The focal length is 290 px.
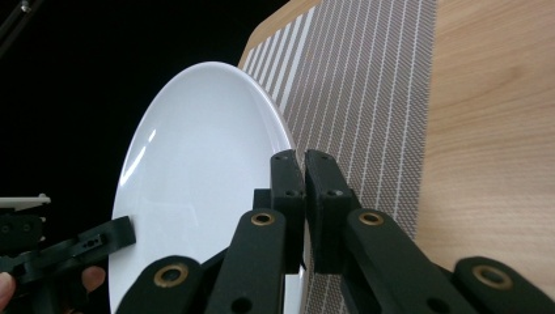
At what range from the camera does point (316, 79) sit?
0.940 feet

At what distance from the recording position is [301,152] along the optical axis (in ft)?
0.834

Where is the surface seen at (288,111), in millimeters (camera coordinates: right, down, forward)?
(12, -47, 300)

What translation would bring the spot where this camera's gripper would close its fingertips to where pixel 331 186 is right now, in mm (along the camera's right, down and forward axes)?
(6, 1, -36)

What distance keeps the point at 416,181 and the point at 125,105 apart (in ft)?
3.592

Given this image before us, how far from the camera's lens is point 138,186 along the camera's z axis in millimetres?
228

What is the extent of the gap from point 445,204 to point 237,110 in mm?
125

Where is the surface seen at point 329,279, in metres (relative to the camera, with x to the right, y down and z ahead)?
(0.033, 0.077, 0.178)

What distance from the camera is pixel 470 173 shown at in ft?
0.470

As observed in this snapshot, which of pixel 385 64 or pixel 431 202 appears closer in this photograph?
pixel 431 202

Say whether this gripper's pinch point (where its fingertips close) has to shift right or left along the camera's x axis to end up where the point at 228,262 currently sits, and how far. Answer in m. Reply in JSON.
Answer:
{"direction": "left", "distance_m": 0.018}

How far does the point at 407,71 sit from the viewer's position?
20.3cm

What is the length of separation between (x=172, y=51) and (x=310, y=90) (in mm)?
977

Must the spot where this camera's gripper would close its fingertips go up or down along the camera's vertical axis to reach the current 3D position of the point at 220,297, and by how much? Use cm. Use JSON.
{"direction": "down", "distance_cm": 1.6}

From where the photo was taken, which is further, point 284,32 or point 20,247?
point 284,32

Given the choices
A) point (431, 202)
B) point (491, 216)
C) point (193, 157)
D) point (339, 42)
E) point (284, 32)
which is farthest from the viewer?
point (284, 32)

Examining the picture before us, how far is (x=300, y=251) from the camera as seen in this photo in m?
0.077

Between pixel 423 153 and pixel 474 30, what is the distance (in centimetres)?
8.6

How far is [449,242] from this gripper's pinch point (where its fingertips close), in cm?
8.6

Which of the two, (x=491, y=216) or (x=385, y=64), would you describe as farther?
(x=385, y=64)

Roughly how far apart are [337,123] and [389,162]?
0.066 metres

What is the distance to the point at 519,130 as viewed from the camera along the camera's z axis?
0.443ft

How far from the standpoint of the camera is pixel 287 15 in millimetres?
419

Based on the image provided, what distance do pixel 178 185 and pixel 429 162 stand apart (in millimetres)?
167

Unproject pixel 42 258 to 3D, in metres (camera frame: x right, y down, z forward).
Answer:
(-0.168, 0.073, 0.202)

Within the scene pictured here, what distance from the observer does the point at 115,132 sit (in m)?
1.031

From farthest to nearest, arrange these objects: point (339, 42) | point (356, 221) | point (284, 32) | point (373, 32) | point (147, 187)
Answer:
point (284, 32), point (339, 42), point (373, 32), point (147, 187), point (356, 221)
